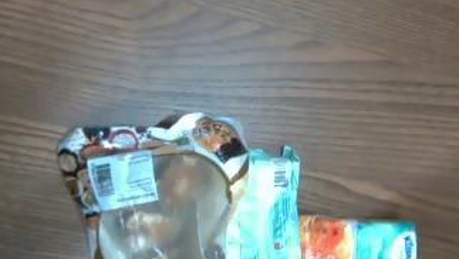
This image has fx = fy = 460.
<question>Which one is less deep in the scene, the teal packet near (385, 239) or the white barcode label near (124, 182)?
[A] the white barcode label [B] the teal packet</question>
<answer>[A] the white barcode label</answer>
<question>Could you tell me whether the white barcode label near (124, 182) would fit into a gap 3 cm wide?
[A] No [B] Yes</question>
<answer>[A] No</answer>
